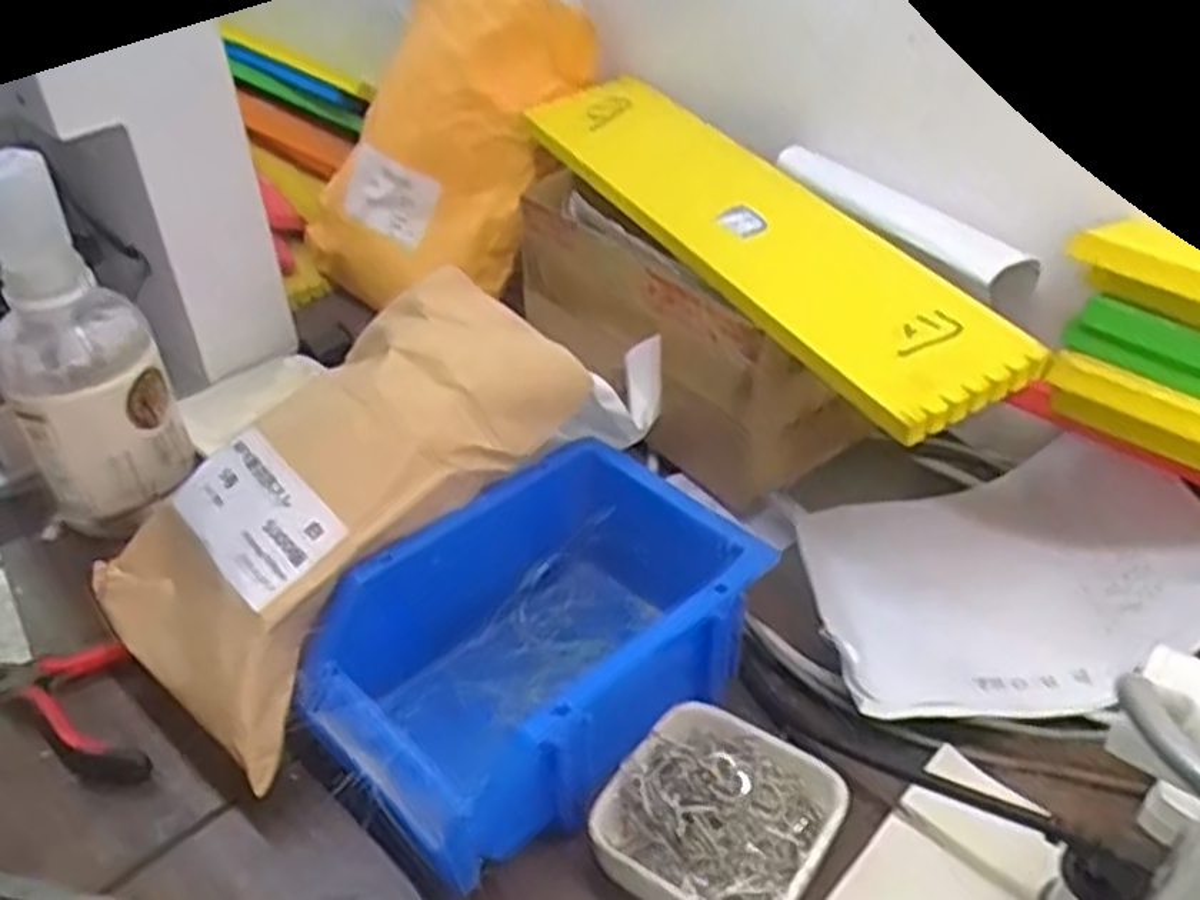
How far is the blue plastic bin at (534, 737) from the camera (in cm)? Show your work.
Edges: (402, 835), (749, 532)
Physical size ~ 20.6 cm
Size in pixels = sqrt((749 - 402)**2 + (835 - 532)**2) = 461 px
Focal length ~ 1050 px
Depth = focal length * physical size / size in pixels = 1050 * 20.6 / 461 = 46.9 cm
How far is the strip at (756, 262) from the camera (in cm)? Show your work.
Edges: (539, 104), (986, 404)
Physical size ~ 28.0 cm
Size in pixels = sqrt((986 - 539)**2 + (404 - 104)**2) = 538 px
Depth = focal length * physical size / size in pixels = 1050 * 28.0 / 538 = 54.6 cm
